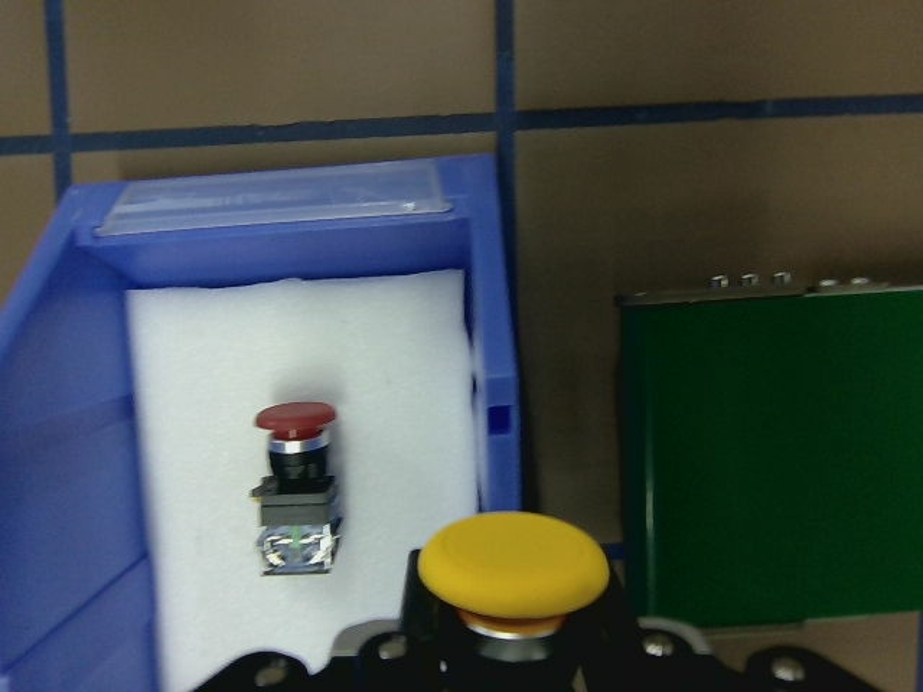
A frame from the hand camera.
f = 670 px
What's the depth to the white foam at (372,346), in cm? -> 34.0
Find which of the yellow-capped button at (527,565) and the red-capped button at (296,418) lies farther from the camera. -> red-capped button
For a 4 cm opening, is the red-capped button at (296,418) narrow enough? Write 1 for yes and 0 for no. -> 1
